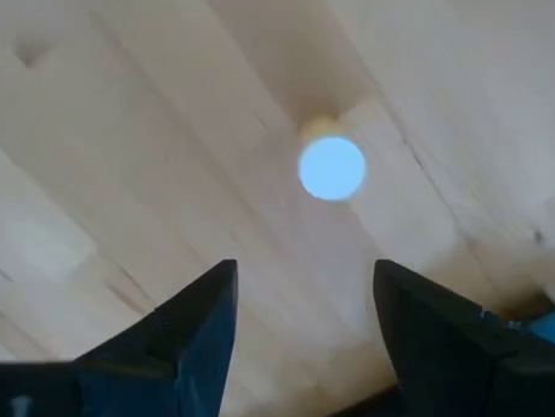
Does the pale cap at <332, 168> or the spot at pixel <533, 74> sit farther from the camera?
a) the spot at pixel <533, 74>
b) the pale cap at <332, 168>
a
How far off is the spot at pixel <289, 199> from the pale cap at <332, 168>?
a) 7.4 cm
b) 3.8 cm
a
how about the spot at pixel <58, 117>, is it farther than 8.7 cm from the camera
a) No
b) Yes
b
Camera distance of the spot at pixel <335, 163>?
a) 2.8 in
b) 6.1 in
b
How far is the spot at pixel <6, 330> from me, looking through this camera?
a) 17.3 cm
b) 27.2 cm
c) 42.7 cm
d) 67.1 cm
b
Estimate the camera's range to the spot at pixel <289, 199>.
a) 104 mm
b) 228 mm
b
